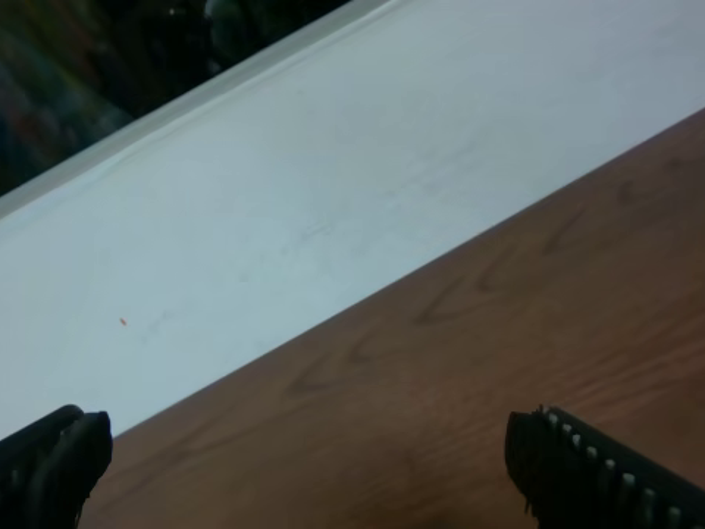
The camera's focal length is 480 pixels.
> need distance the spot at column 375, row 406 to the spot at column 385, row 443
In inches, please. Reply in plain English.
The distance of the spot at column 375, row 406 from the spot at column 385, row 443 is about 2.1 inches.
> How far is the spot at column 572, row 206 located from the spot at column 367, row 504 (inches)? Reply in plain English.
The distance separating the spot at column 572, row 206 and the spot at column 367, row 504 is roughly 20.2 inches.
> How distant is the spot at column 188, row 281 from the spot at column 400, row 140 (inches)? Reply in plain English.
The actual distance between the spot at column 400, row 140 and the spot at column 188, row 281 is close to 13.6 inches.
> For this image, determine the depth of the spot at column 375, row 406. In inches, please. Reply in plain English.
The z-distance from the camera to the spot at column 375, row 406 is 22.8 inches.
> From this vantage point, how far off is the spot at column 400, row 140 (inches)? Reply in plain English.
The z-distance from the camera to the spot at column 400, row 140 is 25.6 inches.
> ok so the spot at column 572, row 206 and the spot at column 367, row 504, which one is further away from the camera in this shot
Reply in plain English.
In this photo, of the spot at column 572, row 206 and the spot at column 367, row 504, the more distant one is the spot at column 572, row 206.
